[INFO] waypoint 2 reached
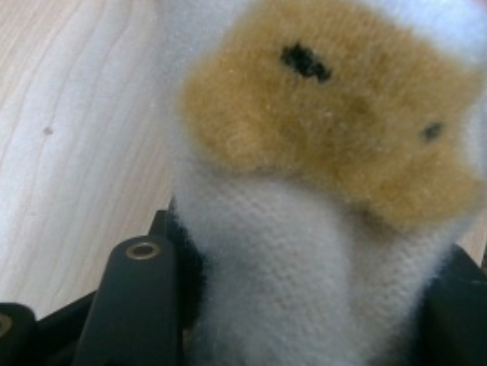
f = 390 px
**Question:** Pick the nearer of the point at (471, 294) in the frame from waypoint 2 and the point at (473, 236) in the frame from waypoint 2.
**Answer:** The point at (471, 294) in the frame from waypoint 2, it seems.

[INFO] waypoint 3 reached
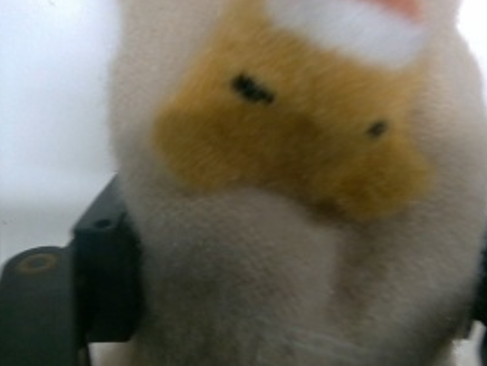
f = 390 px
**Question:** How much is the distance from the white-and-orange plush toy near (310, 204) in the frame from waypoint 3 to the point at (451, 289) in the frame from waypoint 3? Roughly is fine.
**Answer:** About 3 cm, straight-line.

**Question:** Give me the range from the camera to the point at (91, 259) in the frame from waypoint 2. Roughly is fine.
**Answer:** It's 18 cm away.

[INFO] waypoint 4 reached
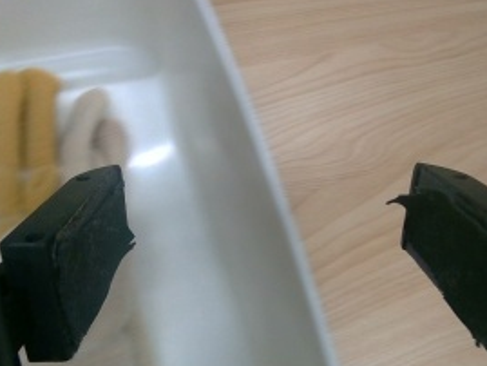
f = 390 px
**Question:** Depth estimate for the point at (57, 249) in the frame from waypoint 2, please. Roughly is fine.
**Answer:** Roughly 18 cm from the viewpoint.

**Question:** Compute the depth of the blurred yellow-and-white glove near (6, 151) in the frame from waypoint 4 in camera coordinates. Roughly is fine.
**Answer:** Depth: 20 cm.

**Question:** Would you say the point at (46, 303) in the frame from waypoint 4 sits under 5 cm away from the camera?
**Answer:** no

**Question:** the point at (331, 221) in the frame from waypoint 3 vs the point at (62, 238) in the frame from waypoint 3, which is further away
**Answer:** The point at (62, 238) in the frame from waypoint 3 is further.

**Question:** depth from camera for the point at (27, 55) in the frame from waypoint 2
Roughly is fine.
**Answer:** About 20 cm from the camera.

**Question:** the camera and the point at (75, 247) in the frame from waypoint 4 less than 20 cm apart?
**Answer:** yes

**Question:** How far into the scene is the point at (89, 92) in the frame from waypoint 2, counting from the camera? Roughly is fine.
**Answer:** Close to 20 cm.

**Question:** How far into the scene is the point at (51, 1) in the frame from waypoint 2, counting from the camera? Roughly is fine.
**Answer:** Its depth is about 21 cm.

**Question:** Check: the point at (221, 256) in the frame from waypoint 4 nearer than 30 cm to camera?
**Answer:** yes

